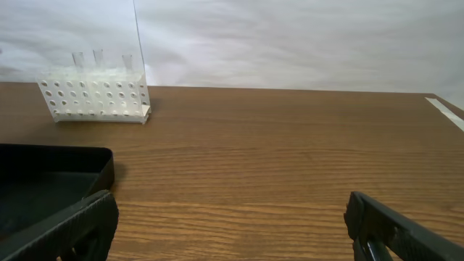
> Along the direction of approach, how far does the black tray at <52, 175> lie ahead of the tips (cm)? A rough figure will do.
16
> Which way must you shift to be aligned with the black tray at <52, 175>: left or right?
left
